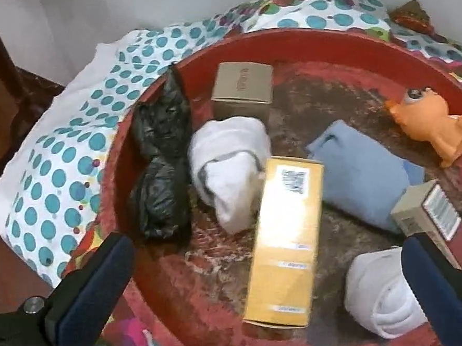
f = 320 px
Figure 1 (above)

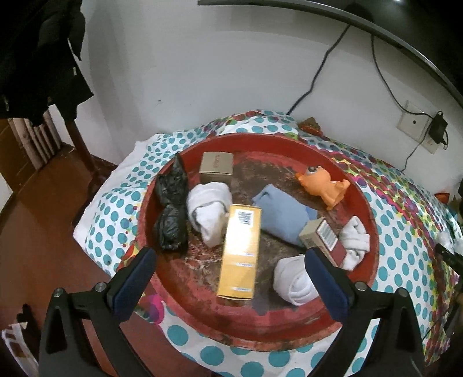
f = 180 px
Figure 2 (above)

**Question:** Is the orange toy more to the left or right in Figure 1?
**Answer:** right

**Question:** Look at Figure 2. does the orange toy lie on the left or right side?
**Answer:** right

